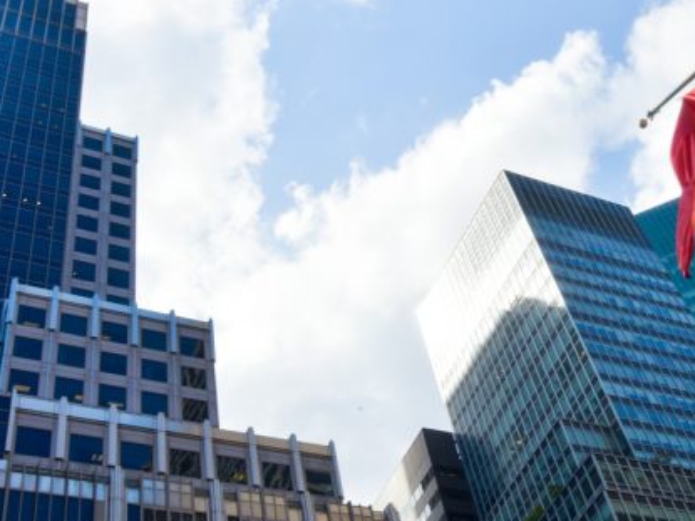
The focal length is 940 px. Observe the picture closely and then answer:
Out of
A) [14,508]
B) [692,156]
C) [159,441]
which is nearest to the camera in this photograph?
[692,156]

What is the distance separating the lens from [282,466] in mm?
80218

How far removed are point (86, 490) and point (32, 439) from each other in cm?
722

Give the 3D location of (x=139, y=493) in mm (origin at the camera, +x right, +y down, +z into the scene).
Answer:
(-14651, 16528, 69137)

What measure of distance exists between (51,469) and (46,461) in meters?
1.99

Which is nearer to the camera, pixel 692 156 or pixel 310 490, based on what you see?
pixel 692 156

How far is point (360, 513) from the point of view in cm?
7695

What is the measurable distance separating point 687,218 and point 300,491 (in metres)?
59.8

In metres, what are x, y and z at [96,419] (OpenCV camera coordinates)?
(-19.36, 12.30, 75.47)

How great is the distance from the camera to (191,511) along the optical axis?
69446mm

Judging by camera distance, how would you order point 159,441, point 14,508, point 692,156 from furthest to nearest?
point 159,441 > point 14,508 > point 692,156

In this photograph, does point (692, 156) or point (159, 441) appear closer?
point (692, 156)

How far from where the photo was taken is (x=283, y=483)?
7905 cm

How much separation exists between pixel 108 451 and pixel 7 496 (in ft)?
33.2

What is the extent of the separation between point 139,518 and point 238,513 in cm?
754

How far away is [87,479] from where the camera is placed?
68.1 meters

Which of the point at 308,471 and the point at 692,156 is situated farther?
the point at 308,471

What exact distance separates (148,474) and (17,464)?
9.29 meters

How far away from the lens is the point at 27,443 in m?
71.2

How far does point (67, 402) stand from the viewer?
76904 mm

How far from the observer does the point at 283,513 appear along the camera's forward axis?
241ft

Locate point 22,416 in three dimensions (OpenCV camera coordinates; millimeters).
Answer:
(-24079, 11553, 72962)

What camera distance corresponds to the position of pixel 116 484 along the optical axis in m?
68.4
